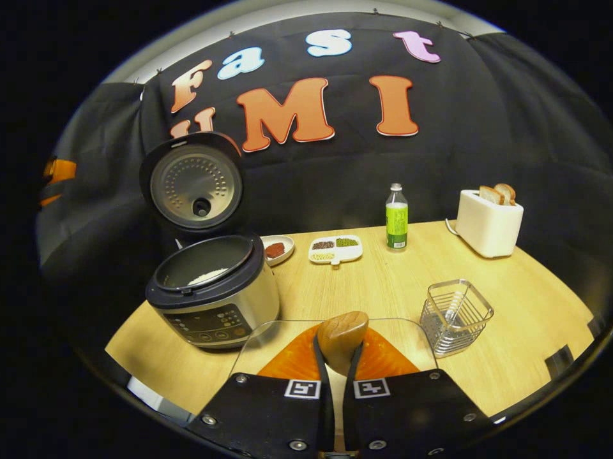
### Camera-to-surface at x=504, y=264 range?
12.8 inches.

### What's the camera depth reading for the surface at x=361, y=100?
23.4 inches.

### Estimate the distance that separates the surface at x=361, y=100 and the surface at x=354, y=278.
27.5 inches.

### Please verify whether the lens is less than 7 inches from the surface at x=496, y=219.
No.

### How far is the surface at x=496, y=219 away from the surface at x=342, y=118?
24.7 inches.

### Find the depth of the surface at x=354, y=278.
18.1 inches.

